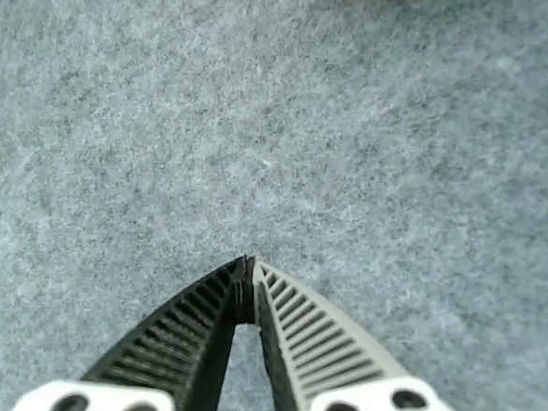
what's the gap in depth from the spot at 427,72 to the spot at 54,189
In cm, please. approximately 4.7cm
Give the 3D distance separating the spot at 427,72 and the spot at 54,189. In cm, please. approximately 14.3cm
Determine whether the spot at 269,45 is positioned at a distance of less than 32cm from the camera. yes
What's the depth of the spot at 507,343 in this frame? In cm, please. approximately 11.2cm
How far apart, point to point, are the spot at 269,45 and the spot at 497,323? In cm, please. approximately 10.6cm
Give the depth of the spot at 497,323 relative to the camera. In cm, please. approximately 11.3cm
